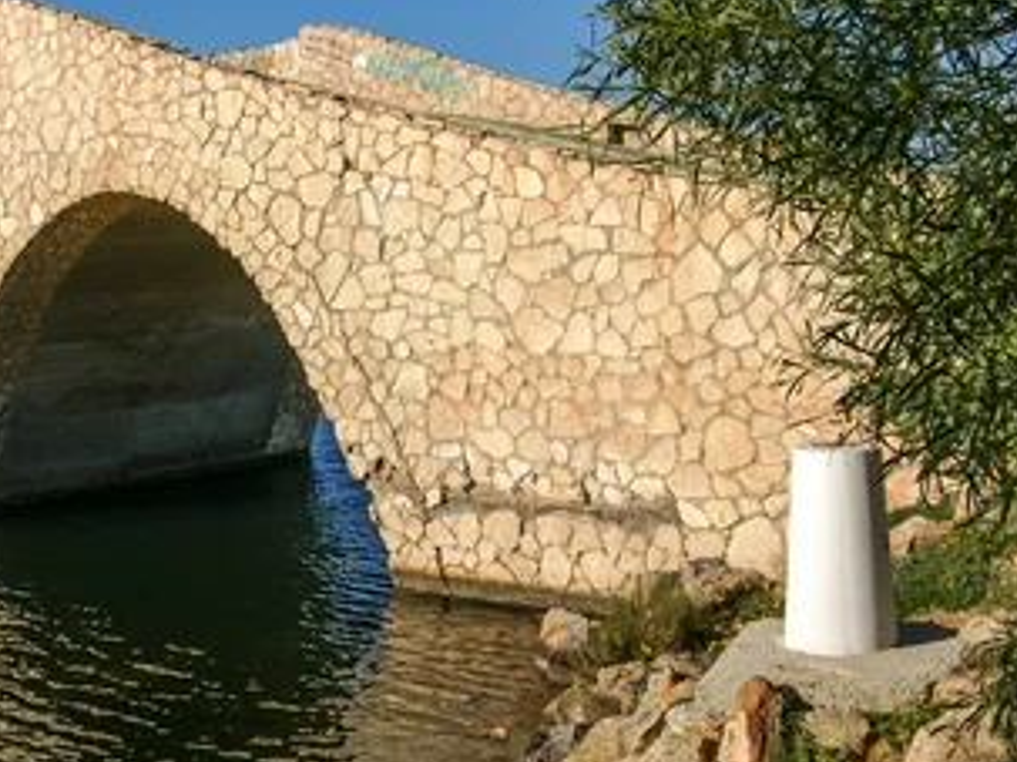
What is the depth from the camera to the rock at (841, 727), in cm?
520.7
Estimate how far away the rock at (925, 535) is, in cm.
834.4
